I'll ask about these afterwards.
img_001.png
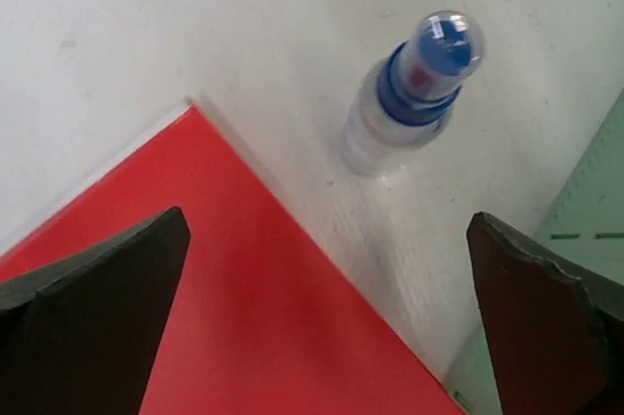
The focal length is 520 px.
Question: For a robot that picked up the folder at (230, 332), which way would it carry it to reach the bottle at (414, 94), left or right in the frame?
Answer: right

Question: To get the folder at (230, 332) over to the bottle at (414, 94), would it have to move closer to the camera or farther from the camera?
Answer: closer

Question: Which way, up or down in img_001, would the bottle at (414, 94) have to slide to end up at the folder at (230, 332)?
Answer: down

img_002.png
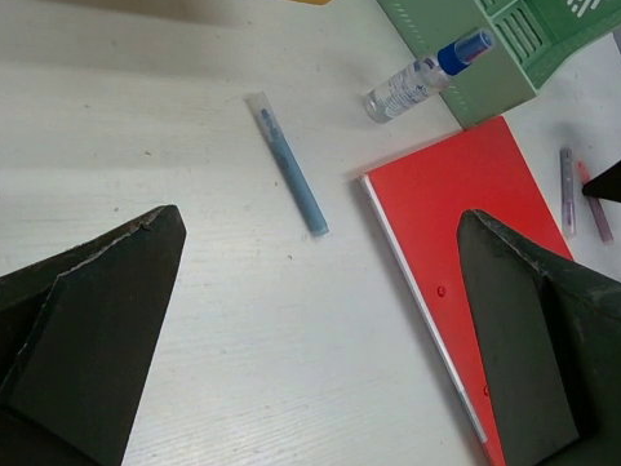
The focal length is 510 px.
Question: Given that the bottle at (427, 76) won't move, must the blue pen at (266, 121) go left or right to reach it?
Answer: right

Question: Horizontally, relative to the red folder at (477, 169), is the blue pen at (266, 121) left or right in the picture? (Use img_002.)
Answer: left

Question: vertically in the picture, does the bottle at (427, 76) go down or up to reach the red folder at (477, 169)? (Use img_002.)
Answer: down

